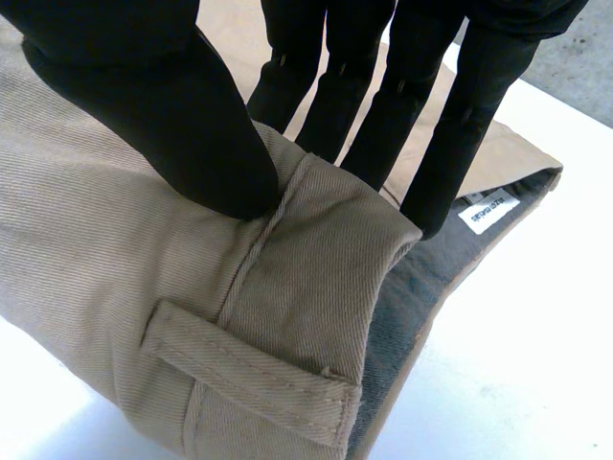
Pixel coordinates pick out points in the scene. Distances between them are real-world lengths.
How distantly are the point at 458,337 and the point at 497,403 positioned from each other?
29mm

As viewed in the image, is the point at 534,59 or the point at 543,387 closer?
the point at 543,387

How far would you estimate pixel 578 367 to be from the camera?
0.17 meters

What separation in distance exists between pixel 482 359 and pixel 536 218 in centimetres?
14.4

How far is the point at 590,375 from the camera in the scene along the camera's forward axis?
6.82 inches

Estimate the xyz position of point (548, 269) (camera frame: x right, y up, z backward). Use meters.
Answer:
(0.144, -0.025, -0.219)

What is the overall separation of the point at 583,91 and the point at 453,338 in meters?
0.59

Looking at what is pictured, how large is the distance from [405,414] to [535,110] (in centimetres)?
49.3

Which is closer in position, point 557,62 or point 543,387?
point 543,387

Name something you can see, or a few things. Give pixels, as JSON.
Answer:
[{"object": "white label", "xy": [486, 212]}, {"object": "raised waistband", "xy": [316, 248]}]

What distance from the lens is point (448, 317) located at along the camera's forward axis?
0.17m

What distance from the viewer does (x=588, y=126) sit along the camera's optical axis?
1.692 ft

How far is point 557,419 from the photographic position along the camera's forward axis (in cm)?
15.4

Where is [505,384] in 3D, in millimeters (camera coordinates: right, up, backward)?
(85, -66, -157)

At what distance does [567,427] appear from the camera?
0.15 meters

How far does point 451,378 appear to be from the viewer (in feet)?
0.49

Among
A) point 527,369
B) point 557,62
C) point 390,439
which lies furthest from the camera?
point 557,62

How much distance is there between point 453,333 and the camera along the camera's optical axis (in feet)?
0.55
